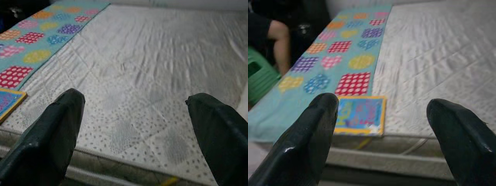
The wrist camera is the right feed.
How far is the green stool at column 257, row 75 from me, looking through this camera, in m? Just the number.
1.100
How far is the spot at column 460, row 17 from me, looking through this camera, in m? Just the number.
1.010
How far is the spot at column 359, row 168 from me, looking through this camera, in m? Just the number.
0.587
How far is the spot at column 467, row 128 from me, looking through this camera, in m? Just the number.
0.065
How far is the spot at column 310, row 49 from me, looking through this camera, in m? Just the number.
0.966
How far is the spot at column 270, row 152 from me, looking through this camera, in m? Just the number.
0.058
